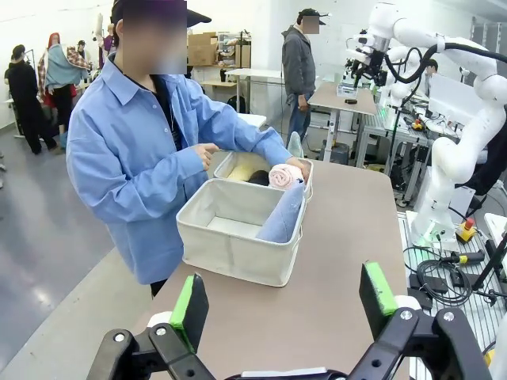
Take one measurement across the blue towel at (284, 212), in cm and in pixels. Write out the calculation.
Actual span ≈ 6.1 cm
Edges: (276, 207), (296, 220)
Span in pixels = sqrt((296 - 276)^2 + (220 - 207)^2) = 24 px
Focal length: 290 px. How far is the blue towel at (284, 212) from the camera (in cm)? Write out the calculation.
Distance = focal length * actual span / span in pixels = 290 * 6.1 / 24 = 73.7 cm
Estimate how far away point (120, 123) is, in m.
0.626
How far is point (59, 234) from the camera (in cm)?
205.1
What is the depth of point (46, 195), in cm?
254.4
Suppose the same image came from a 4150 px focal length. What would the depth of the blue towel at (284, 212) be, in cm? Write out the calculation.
Distance = focal length * actual span / span in pixels = 4150 * 6.1 / 24 = 1054.8 cm
